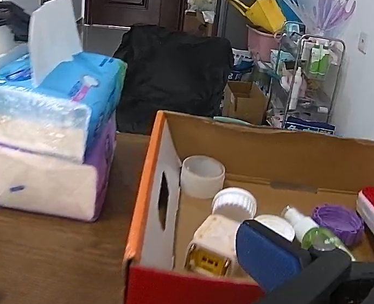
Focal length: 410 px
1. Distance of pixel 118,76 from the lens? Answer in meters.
0.378 m.
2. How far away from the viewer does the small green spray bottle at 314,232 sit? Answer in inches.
13.1 in.
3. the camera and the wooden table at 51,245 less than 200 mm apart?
No.
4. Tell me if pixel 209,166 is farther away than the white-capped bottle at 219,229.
Yes.
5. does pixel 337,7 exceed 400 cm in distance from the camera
No.
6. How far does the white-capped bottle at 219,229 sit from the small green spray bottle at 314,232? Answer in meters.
0.088 m.
